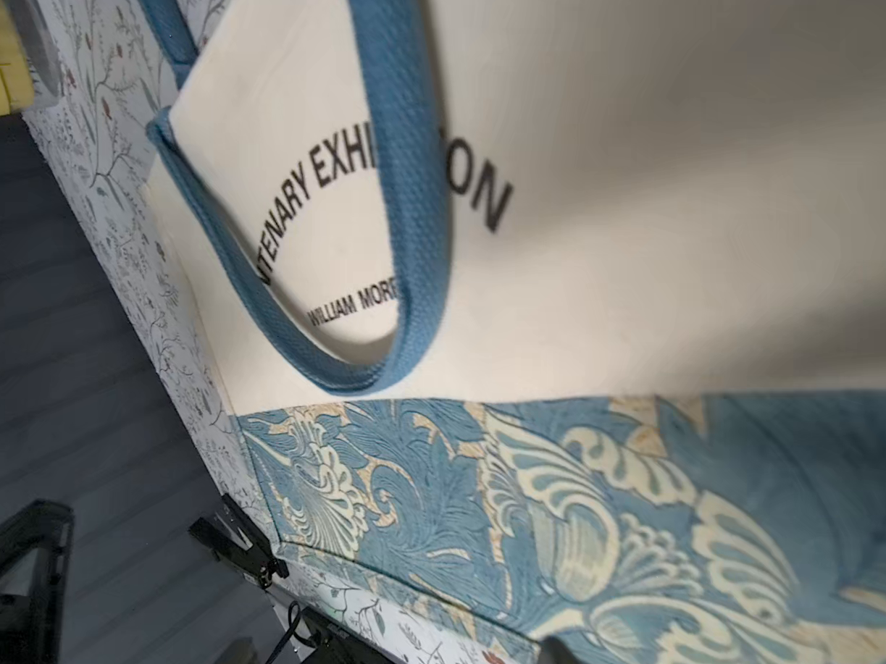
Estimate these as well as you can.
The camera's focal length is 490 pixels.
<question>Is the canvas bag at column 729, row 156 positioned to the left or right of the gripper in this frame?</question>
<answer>right</answer>
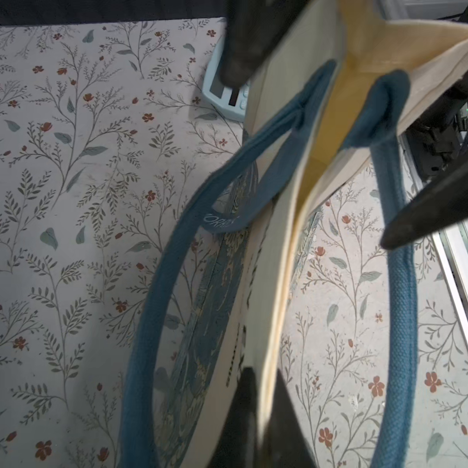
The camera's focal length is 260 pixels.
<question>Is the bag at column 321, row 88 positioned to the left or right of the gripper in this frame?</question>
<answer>right</answer>
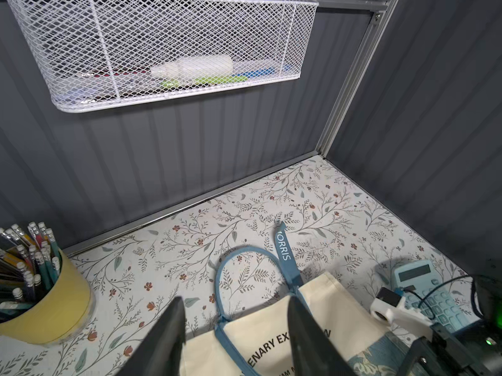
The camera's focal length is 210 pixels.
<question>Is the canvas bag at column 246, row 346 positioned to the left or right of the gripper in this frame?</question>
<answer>right</answer>
